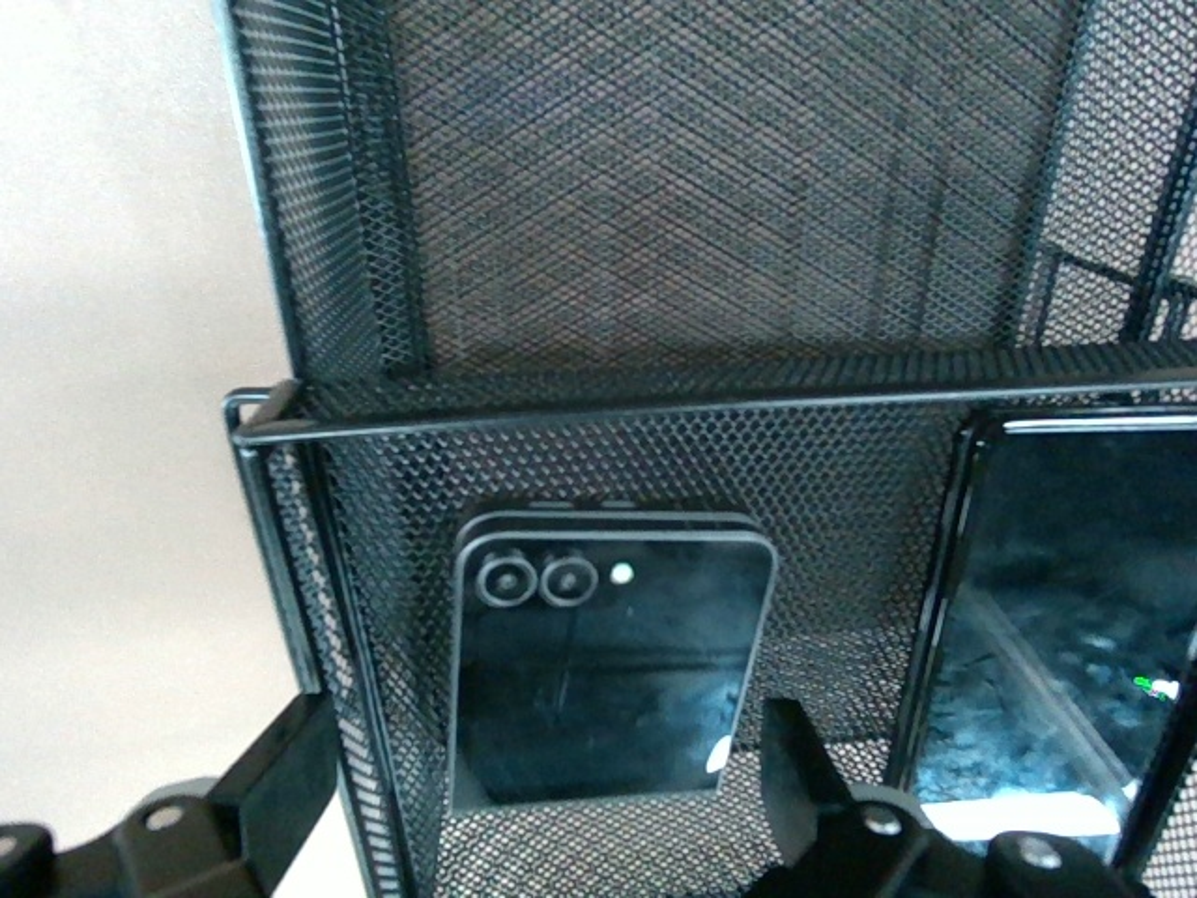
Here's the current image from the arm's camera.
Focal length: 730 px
Let me know whether the small squarish black phone seen at 610,657 exceeds 41 millimeters in width.
yes
From the long slim black phone seen at 1068,618, how far is the small squarish black phone seen at 610,657?
121 millimeters
